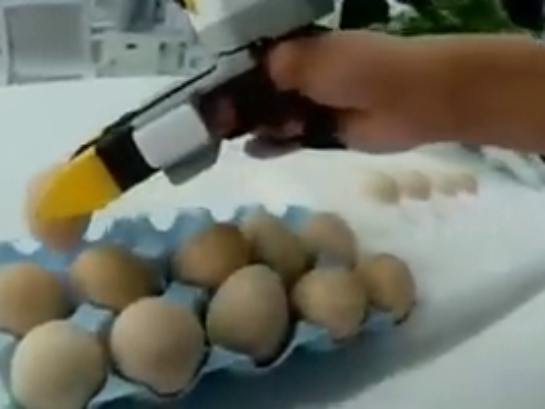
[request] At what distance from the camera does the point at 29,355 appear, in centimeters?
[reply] 14 cm
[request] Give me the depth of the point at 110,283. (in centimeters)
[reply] 19 cm
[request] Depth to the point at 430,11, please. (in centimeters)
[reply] 79 cm
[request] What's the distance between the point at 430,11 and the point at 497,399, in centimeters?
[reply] 79 cm
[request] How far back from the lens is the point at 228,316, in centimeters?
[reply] 19 cm
